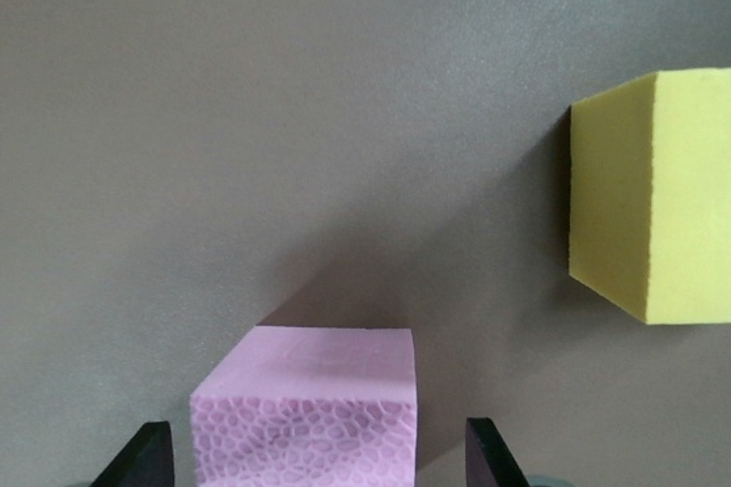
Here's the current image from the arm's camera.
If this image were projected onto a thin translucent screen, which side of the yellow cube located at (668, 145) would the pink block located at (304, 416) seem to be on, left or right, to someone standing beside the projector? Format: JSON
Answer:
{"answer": "left"}
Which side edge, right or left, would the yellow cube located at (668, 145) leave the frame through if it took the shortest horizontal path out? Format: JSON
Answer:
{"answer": "right"}
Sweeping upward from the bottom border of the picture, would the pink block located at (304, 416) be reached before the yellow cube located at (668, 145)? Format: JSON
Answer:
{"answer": "yes"}
